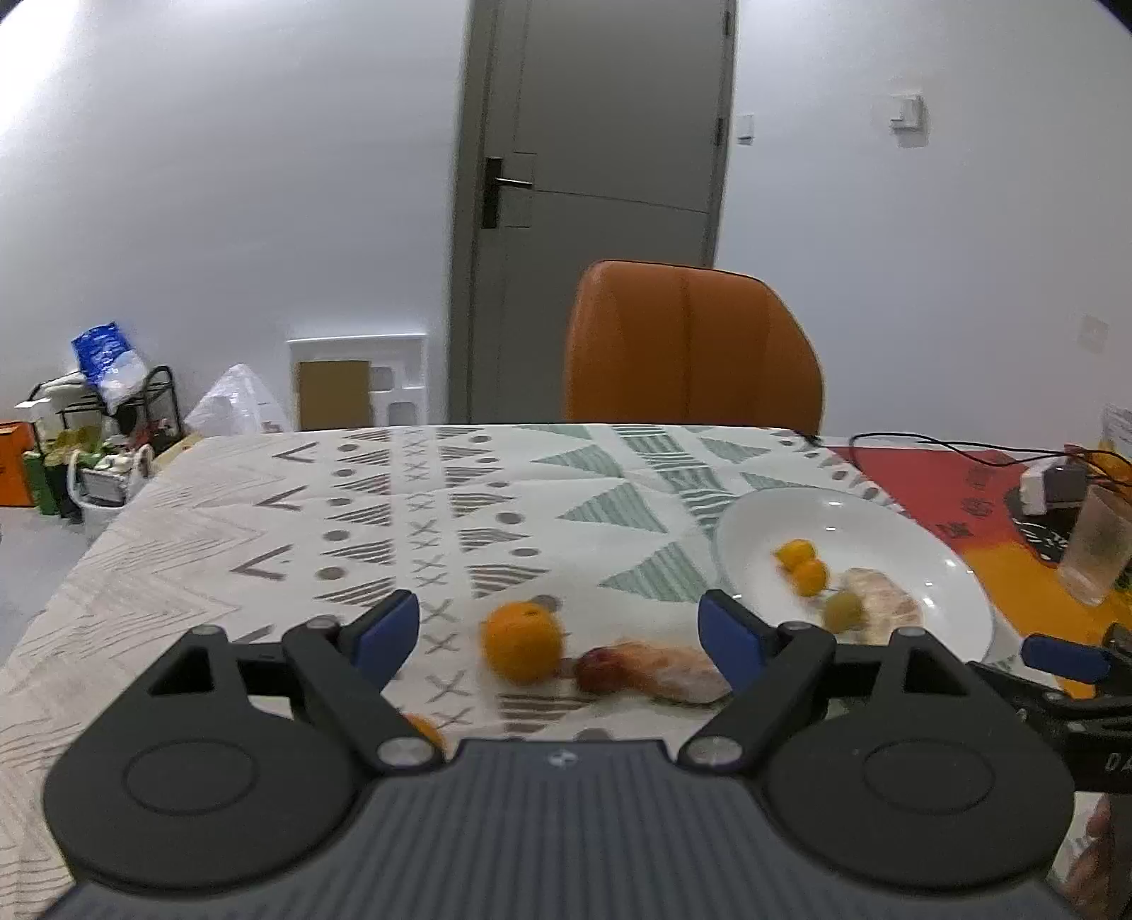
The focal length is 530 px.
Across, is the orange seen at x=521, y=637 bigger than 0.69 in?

yes

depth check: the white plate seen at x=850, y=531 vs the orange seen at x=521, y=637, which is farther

the white plate

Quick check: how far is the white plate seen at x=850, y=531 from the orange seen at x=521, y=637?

0.272 m

